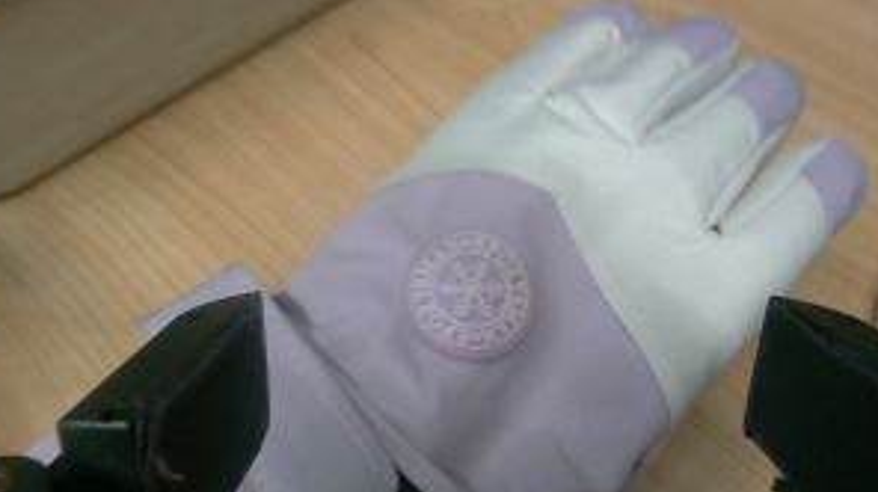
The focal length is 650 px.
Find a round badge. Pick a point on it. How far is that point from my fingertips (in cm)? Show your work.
Where the fingertips would meet: at (494, 342), depth ~ 11.2 cm
Round badge: at (470, 294), depth ~ 13.9 cm
Forward = object depth - fingertip depth = 13.9 - 11.2 = 2.7 cm
Right of the fingertips ~ -0.3 cm
Down from the fingertips ~ -0.9 cm
Total distance = sqrt(forward**2 + right**2 + down**2) = sqrt(2.7**2 + (-0.3)**2 + (-0.9)**2) = 2.9 cm
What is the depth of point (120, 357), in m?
0.217
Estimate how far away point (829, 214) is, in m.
0.163
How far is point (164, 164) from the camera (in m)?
0.260
